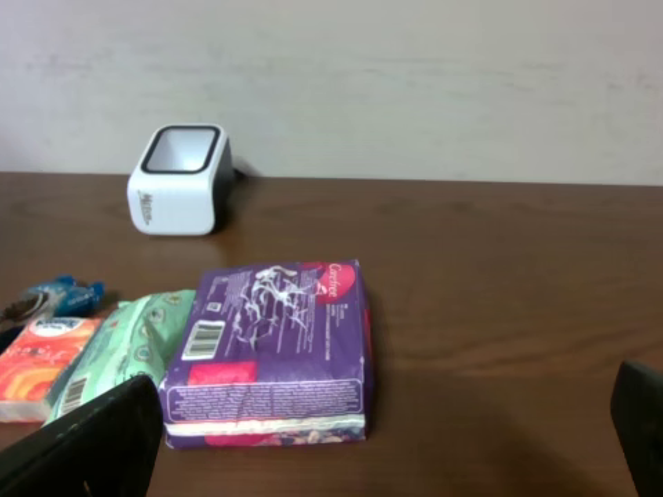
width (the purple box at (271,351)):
11 centimetres
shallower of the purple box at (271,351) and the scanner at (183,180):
the purple box
